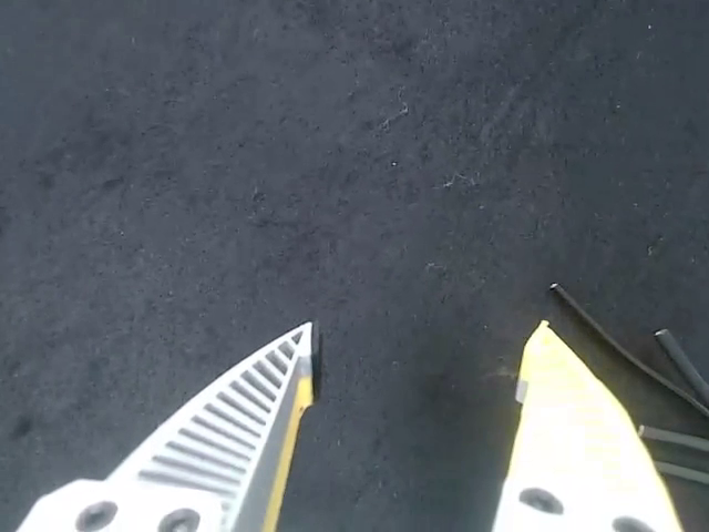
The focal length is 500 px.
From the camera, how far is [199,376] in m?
0.195

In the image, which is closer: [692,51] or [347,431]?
[347,431]

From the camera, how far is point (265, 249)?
200 millimetres

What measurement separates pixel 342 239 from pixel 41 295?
118 millimetres

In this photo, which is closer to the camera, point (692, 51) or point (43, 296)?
point (43, 296)

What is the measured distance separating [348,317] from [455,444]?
6.4cm

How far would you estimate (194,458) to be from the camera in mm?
85

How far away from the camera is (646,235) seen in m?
0.208

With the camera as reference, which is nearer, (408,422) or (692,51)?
(408,422)

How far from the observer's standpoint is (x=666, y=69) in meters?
0.216

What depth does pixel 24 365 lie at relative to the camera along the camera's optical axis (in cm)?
19.2

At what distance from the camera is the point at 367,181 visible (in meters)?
0.205

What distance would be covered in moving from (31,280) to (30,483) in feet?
0.249

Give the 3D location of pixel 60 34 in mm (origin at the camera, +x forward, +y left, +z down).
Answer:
(205, 115, -91)

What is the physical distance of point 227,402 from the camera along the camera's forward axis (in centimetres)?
9.8

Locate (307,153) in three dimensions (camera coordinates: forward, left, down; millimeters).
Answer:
(205, 14, -43)

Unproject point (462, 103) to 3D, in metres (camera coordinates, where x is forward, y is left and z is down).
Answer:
(0.210, -0.050, -0.065)

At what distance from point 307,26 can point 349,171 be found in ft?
0.208

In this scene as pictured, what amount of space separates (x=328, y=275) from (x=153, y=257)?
0.069 meters

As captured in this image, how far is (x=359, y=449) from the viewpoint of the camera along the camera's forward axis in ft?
0.637

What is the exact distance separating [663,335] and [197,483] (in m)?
0.196
